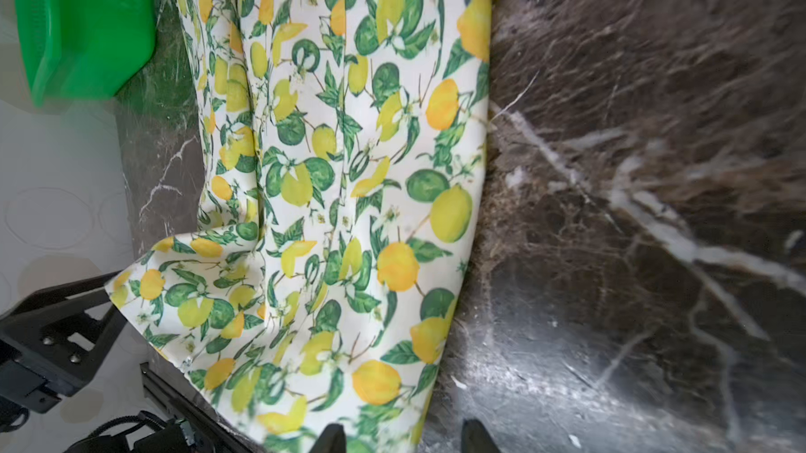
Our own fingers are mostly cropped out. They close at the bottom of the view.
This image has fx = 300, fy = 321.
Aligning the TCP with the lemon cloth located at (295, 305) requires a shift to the left.
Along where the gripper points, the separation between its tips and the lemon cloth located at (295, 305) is 12.6 cm.
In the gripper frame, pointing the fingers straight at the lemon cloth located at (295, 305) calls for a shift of 8.2 cm left and 3.6 cm down.
